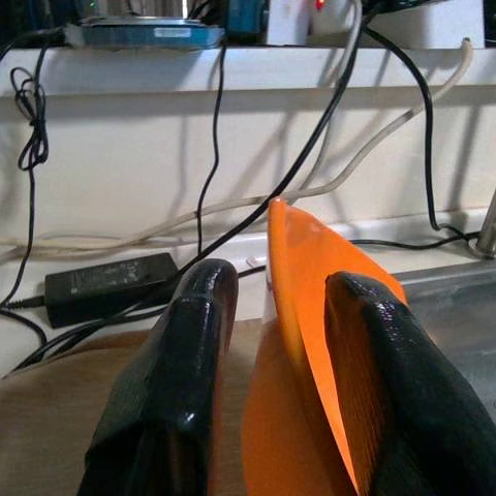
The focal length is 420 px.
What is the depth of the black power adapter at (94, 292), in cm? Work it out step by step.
Physical size ≈ 12.2 cm
Endpoints: (43, 302), (170, 278)
Size in pixels = √((170 - 43)² + (302 - 278)²) = 129 px
Depth = focal length · physical size / size in pixels = 420 · 12.2 / 129 = 39.7 cm
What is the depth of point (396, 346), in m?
0.067
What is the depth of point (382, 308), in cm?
7.6
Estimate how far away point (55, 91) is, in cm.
36.1
